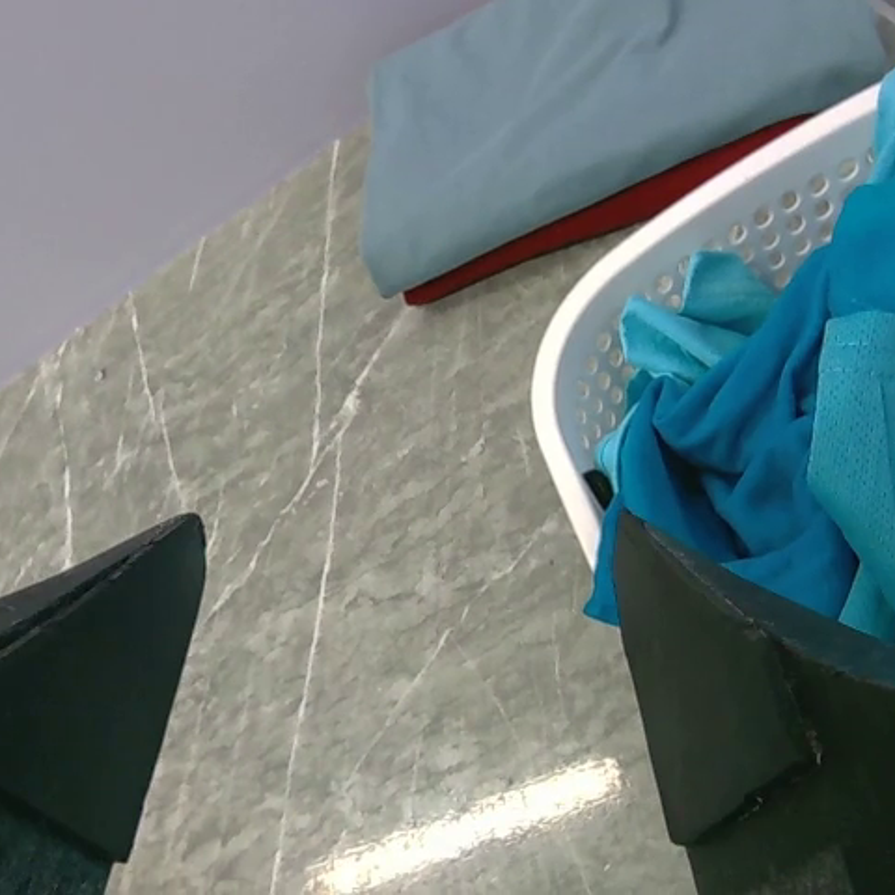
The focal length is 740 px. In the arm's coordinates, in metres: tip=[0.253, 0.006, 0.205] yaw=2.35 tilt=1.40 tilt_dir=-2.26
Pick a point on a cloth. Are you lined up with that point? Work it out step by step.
Cloth: at (513, 120)
Going straight down, the gripper lands at: (669, 693)
Gap right in the image: about -0.027 m
Gap up in the image: about 0.305 m
Image right, in the arm's axes = (cos(yaw), sin(yaw)) = (cos(2.35), sin(2.35)) = (-0.703, 0.711)
Image up, in the arm's axes = (-sin(yaw), cos(yaw)) = (-0.711, -0.703)
Move = gap right * image right + gap up * image up = -0.027 * (-0.703, 0.711) + 0.305 * (-0.711, -0.703) = (-0.198, -0.234) m
New position = tip + move = (0.253, 0.006) + (-0.198, -0.234) = (0.055, -0.228) m
Length of the move = sqrt((-0.198)^2 + (-0.234)^2) = 0.307 m
Lined up (within 0.02 m)? 0.307 >= 0.02, so no
